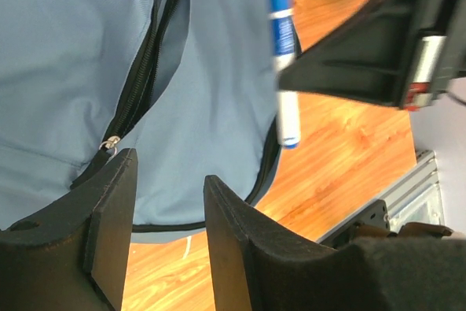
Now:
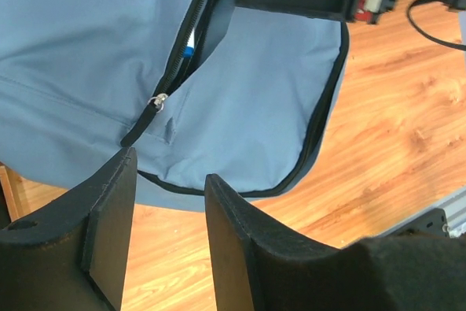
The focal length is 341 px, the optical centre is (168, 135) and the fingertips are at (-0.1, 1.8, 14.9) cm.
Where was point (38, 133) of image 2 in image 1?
out of view
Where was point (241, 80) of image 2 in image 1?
[195, 108]
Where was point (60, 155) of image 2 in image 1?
[2, 205]
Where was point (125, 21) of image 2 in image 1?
[68, 58]
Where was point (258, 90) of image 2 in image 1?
[213, 115]
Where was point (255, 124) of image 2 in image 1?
[212, 150]
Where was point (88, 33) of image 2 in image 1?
[26, 74]
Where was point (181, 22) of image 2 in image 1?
[131, 62]
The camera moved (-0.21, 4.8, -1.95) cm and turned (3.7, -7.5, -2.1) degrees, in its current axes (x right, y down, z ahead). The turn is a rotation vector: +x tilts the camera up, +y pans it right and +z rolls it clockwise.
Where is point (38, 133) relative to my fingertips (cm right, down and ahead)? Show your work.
In image 1: out of view, so can't triangulate
Depth ≈ 27.6 cm
Right of the camera = (x − centre x) × depth ÷ focal length = (38 − 168) × 27.6 ÷ 341 = -10.5 cm
Down from the camera = (y − centre y) × depth ÷ focal length = (133 − 135) × 27.6 ÷ 341 = -0.2 cm
Offset = (right, down, depth) − fingertips = (-10.5, -0.2, 27.6) − (-0.1, 1.8, 14.9) = (-10.4, -2.0, 12.7) cm
Is that point where the fingertips would close? no
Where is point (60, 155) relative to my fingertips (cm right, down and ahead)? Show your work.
In image 1: (2, 205)
Lens distortion: small
Corrected for the turn = (2, 205) rotated by (-3.7, 7.5, 2.1) degrees = (50, 219)
Shift in y = 219 − 155 = 64 px
Pixels from centre = 219 − 135 = 84 px
Depth = (focal length × move down − pixels from centre × move ahead) ÷ shift = (341 × 4.8 − 84 × (-1.95)) ÷ 64 = (1636.8 − (-163.8)) ÷ 64 = 1800.6 ÷ 64 = 28.1 cm
Right of the camera = (x − centre x) × depth ÷ focal length = (60 − 168) × 28.1 ÷ 341 = -8.9 cm
Down from the camera = (y − centre y) × depth ÷ focal length = (155 − 135) × 28.1 ÷ 341 = 1.6 cm
Offset = (right, down, depth) − fingertips = (-8.9, 1.6, 28.1) − (-0.1, 1.8, 14.9) = (-8.8, -0.2, 13.2) cm
Is that point where the fingertips would close? no
